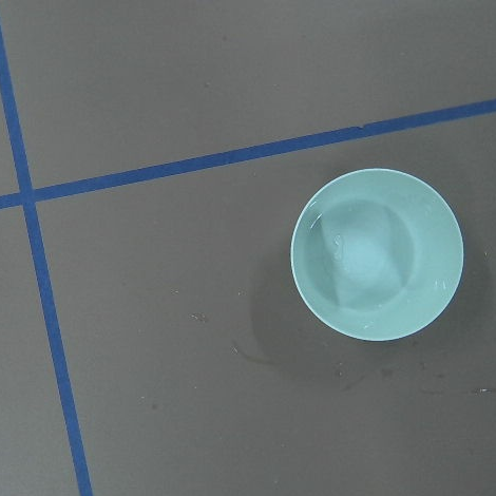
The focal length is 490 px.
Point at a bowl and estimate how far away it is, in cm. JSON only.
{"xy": [430, 228], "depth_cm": 36.7}
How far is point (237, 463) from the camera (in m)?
0.391
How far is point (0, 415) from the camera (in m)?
0.392
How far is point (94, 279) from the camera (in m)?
0.390
